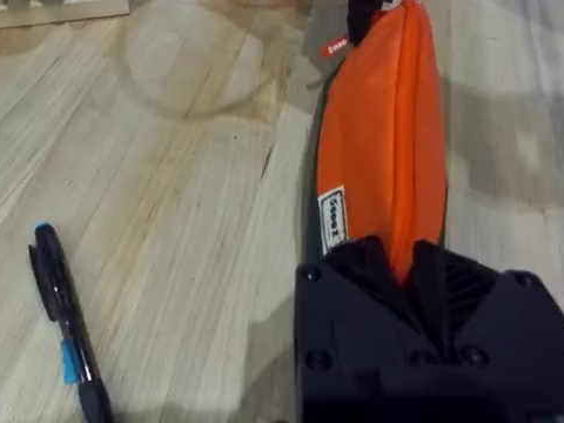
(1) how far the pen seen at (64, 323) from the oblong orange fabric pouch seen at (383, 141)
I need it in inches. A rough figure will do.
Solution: 7 in
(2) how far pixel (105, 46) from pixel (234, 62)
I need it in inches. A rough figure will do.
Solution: 4 in
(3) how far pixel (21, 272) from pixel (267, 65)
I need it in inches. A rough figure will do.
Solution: 9 in
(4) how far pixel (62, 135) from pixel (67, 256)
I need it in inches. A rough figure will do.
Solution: 4 in
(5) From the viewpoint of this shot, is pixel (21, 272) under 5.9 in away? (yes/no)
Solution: No
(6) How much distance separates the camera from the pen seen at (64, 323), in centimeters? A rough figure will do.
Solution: 22 cm from the camera.
